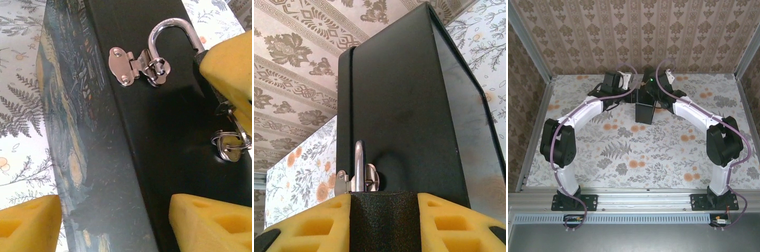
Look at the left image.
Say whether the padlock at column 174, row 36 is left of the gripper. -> No
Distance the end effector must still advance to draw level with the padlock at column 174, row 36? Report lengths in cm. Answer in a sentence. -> Only counting the approach direction, the padlock at column 174, row 36 is forward of the fingertip plane by 7.2 cm.
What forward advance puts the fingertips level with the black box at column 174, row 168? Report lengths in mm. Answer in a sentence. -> To be level with the black box at column 174, row 168, the gripper must still advance 11 mm.
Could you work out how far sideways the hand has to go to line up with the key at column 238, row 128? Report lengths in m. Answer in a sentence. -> The lateral shift required before the jaws line up with the key at column 238, row 128 is 0.058 m to the right.
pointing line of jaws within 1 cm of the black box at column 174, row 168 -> No
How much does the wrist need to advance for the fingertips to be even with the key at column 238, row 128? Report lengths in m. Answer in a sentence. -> The remaining forward travel before the fingers are even with the key at column 238, row 128 is 0.028 m.
